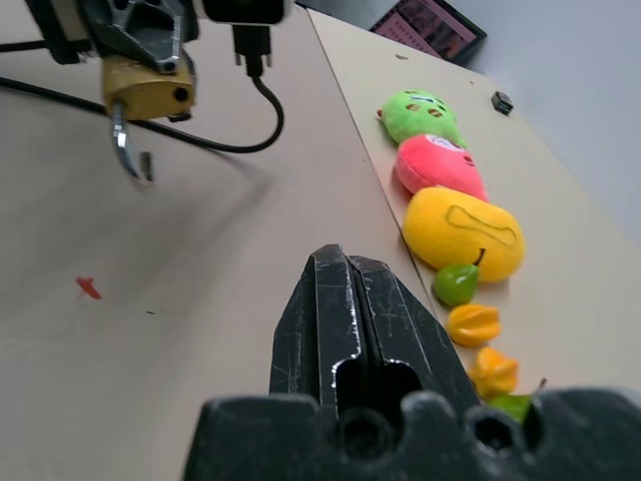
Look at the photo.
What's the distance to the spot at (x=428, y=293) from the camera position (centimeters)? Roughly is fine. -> 29 centimeters.
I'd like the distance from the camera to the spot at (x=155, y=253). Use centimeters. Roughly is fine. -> 23 centimeters.
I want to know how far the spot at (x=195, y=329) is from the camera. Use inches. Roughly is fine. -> 8 inches.
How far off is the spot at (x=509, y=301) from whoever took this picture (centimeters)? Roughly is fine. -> 33 centimeters.
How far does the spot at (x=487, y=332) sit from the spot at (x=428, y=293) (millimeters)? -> 50 millimeters.
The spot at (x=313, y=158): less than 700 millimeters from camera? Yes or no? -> Yes.
